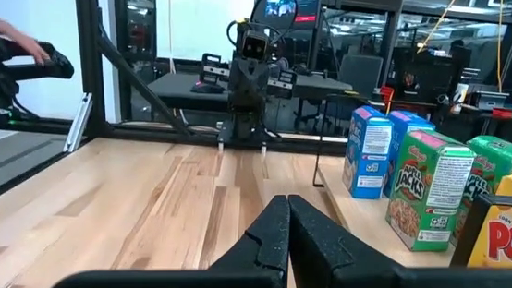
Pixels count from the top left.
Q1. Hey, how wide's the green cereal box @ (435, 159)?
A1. 0.08 meters

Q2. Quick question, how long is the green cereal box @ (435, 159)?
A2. 0.13 meters

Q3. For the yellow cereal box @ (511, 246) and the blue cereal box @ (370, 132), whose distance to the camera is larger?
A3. the blue cereal box

